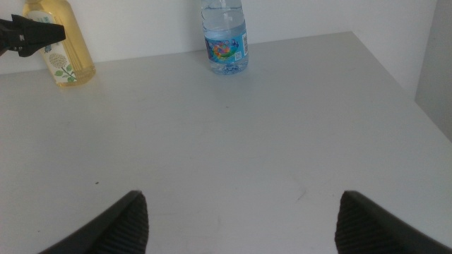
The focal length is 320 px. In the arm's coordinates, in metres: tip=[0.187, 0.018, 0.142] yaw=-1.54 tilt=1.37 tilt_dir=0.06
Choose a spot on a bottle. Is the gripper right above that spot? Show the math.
Bottle: at (222, 11)
Spot straight below the gripper: below the image
Offset right in the image: about -0.016 m
Offset up in the image: about 0.399 m
Image right, in the arm's axes = (cos(yaw), sin(yaw)) = (cos(-1.54), sin(-1.54)) = (0.031, -1.000)
Image up, in the arm's axes = (-sin(yaw), cos(yaw)) = (1.000, 0.031)
Move = offset right * image right + offset up * image up = -0.016 * (0.031, -1.000) + 0.399 * (1.000, 0.031) = (0.399, 0.028) m
New position = tip + move = (0.187, 0.018) + (0.399, 0.028) = (0.586, 0.046) m
Distance to move = sqrt(0.399^2 + 0.028^2) = 0.400 m
Lined up (within 0.02 m)? 0.400 >= 0.02, so no
